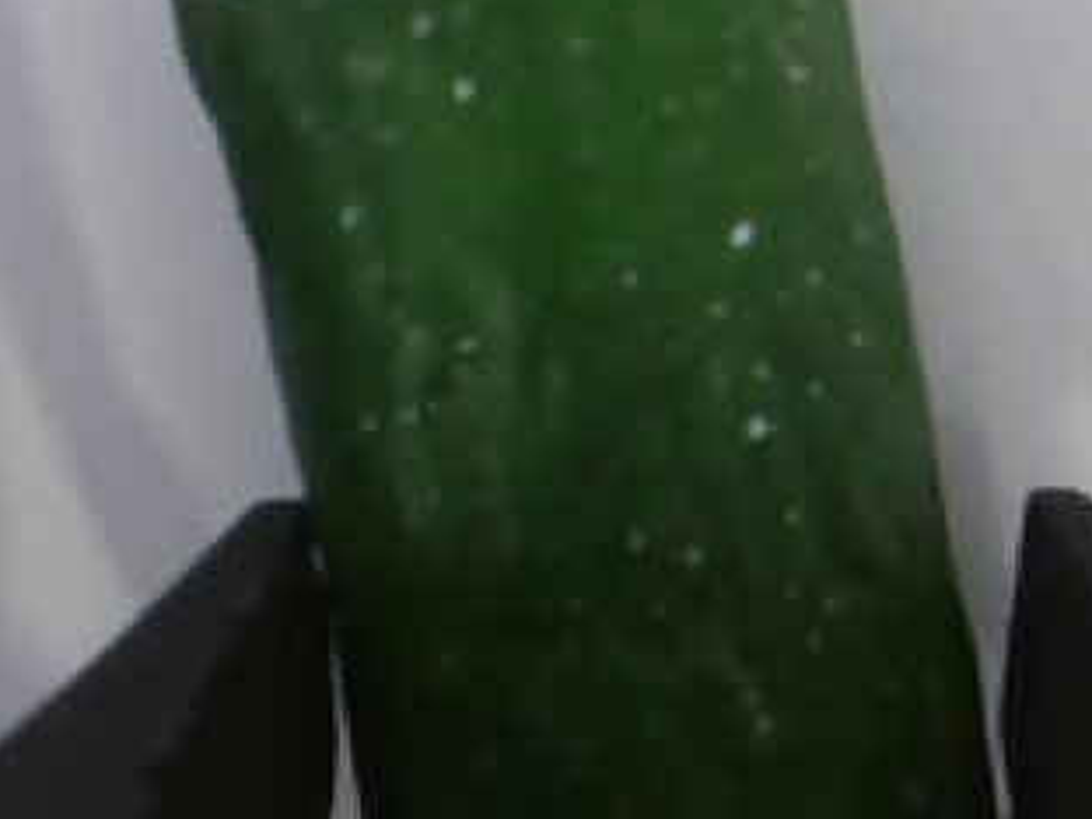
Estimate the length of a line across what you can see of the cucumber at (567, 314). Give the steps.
True size ≈ 3.8 cm
Endpoints: (282, 371), (897, 249)
Size in the image = sqrt((897 - 282)^2 + (371 - 249)^2) = 627 px
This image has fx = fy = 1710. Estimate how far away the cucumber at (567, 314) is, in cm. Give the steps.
Depth = focal length * true size / size in the image = 1710 * 3.8 / 627 = 10.4 cm
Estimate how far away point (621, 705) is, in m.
0.097
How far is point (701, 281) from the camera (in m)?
0.097
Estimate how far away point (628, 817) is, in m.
0.097
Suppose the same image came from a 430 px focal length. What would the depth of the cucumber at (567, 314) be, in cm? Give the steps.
Depth = focal length * true size / size in the image = 430 * 3.8 / 627 = 2.6 cm
